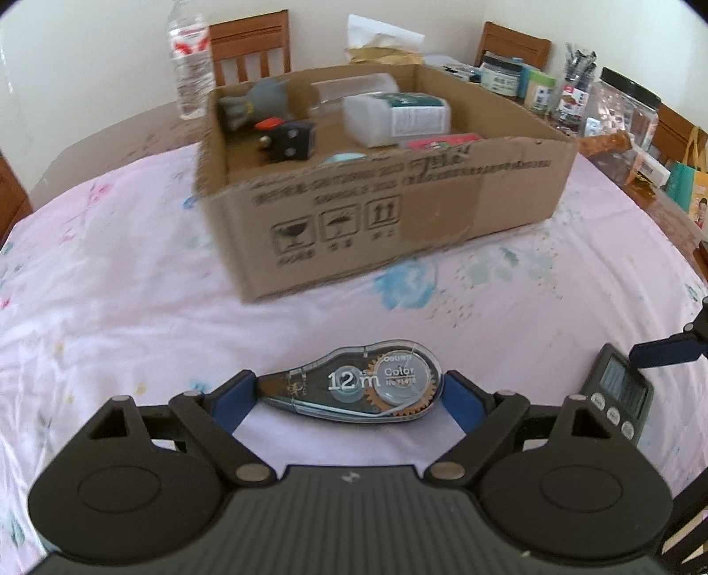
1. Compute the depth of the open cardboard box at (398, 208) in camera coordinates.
16.8 centimeters
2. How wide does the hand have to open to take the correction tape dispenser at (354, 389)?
3.5 centimeters
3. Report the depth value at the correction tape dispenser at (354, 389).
13.8 centimeters
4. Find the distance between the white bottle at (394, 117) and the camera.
24.0 centimeters
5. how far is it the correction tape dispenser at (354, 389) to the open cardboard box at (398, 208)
9.4 centimeters
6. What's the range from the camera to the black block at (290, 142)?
23.8 centimeters
